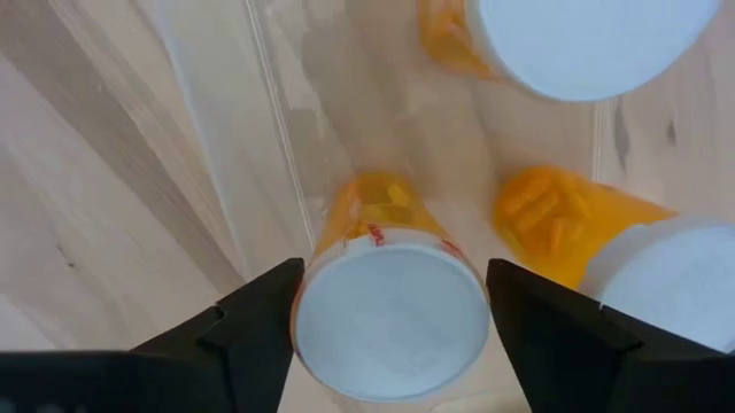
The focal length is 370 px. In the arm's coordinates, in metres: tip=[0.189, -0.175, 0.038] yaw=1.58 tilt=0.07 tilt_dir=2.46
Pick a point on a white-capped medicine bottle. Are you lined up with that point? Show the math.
White-capped medicine bottle: pixel (387, 310)
Going straight down, the gripper lands at: (401, 271)
Error right in the picture: about -0.007 m
Error up in the picture: about 0.003 m
Picture right, in the arm's axes = (cos(yaw), sin(yaw)) = (cos(1.58), sin(1.58)) = (-0.009, 1.000)
Picture up, in the arm's axes = (-sin(yaw), cos(yaw)) = (-1.000, -0.009)
Move = error right * picture right + error up * picture up = -0.007 * (-0.009, 1.000) + 0.003 * (-1.000, -0.009) = (-0.003, -0.007) m
Goal = tip + move = (0.189, -0.175) + (-0.003, -0.007) = (0.186, -0.182) m
Distance to move = sqrt((-0.003)^2 + (-0.007)^2) = 0.008 m
Lined up (within 0.02 m)? 0.008 < 0.02, so yes
